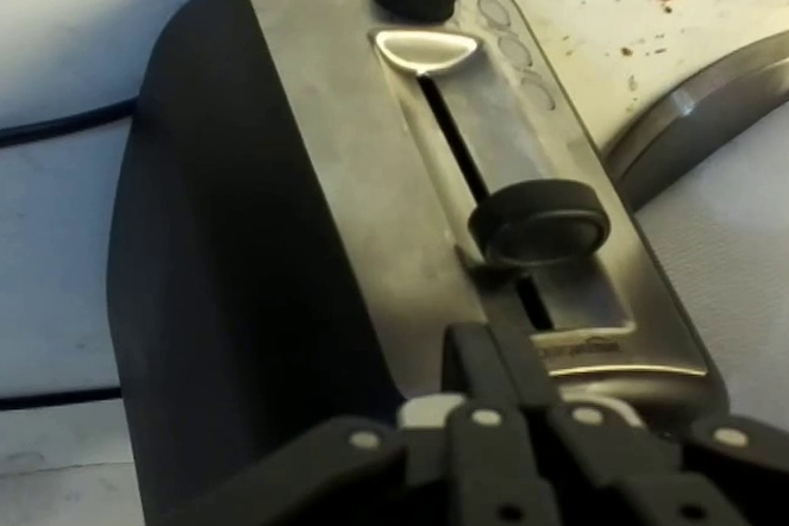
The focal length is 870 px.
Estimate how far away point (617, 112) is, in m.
0.410
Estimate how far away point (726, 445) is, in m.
0.119
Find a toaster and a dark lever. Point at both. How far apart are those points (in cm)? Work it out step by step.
Toaster: at (236, 233), depth ≈ 24.0 cm
Dark lever: at (542, 220), depth ≈ 20.9 cm
Difference in the image plane ≈ 7.7 cm
Depth difference = 24.0 - 20.9 = 3.1 cm
Distance = sqrt(difference in the image plane^2 + depth difference^2) = sqrt(7.7^2 + 3.1^2) = 8.3 cm
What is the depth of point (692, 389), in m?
0.222
